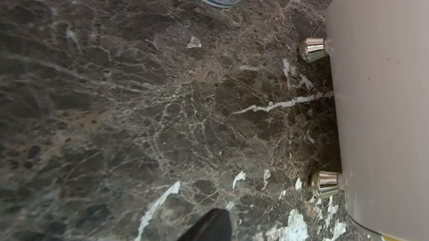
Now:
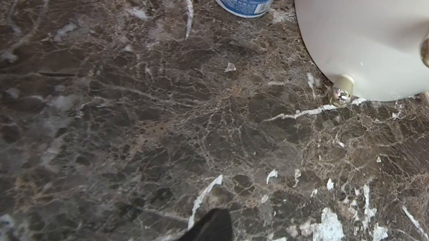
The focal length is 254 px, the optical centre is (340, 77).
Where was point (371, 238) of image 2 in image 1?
[332, 235]
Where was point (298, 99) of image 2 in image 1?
[272, 89]
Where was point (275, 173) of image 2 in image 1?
[242, 175]
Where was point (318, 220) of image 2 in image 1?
[284, 224]
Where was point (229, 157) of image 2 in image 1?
[189, 159]
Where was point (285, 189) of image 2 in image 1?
[253, 193]
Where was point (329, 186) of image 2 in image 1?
[298, 186]
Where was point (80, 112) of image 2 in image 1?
out of view
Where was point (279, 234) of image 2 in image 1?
out of view
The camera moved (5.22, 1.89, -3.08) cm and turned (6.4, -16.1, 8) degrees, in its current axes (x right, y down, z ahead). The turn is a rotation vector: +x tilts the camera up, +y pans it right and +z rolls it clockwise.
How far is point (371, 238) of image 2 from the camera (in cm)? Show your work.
In image 1: (332, 235)
Lens distortion: small, but non-square pixels can throw off triangulation
Estimated depth ≈ 26.3 cm
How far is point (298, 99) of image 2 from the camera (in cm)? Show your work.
In image 1: (272, 89)
Lens distortion: small
Corrected for the turn = (272, 89) rotated by (-6.4, 16.1, -8) degrees = (349, 121)
Parallax in x = 349 - 298 = 51 px
Pixels from centre = 349 - 340 = 9 px
Depth = (focal length × move right - pixels from centre × move ahead) / parallax = (254 × 5.22 - 9 × (-3.08)) / 51 = (1325.88 - (-27.72)) / 51 = 1353.6 / 51 = 26.5 cm
